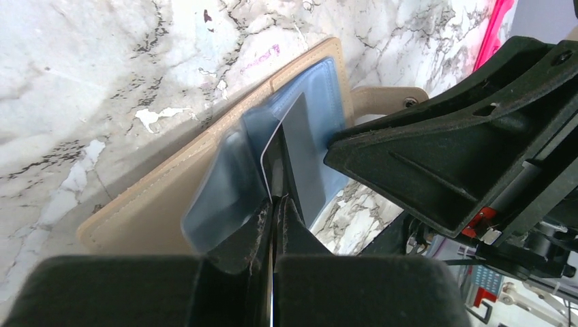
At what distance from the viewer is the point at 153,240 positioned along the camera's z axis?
12.2 centimetres

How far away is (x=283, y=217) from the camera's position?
112mm

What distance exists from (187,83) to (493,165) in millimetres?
147

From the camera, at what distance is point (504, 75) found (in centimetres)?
15.6

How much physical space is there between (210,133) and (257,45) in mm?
48

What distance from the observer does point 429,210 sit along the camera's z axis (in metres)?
0.160

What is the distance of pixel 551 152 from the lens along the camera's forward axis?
5.25 inches

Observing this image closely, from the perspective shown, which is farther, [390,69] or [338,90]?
[390,69]

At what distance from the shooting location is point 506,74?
0.155m

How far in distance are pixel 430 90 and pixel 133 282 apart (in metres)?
0.336

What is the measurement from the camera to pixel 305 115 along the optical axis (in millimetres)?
161

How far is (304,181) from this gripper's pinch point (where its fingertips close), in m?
0.029

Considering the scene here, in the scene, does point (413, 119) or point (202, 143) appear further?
point (413, 119)

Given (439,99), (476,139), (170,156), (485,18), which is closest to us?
(170,156)

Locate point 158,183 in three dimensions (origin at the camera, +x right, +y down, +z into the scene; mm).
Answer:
(-52, 7, 116)

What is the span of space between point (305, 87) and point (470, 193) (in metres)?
0.101

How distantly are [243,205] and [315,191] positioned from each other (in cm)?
5.5

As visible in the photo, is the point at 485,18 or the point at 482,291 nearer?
the point at 485,18

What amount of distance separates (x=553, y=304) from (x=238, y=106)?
58.28 inches

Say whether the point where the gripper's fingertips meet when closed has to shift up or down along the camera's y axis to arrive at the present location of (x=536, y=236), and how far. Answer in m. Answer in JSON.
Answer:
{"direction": "down", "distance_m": 0.058}

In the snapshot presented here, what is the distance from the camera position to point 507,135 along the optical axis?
0.136m

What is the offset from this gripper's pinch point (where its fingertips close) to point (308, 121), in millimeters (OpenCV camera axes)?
(16, -44, 15)

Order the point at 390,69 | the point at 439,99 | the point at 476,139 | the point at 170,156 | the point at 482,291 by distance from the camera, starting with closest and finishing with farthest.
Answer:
the point at 170,156 → the point at 476,139 → the point at 439,99 → the point at 390,69 → the point at 482,291

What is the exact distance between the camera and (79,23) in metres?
0.089

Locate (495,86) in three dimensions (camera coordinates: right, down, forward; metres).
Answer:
(0.110, -0.043, 0.158)

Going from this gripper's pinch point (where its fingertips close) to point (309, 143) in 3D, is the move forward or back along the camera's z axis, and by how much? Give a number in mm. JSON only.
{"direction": "forward", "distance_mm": 19}

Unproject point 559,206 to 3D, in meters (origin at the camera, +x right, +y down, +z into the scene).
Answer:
(0.135, 0.020, 0.147)
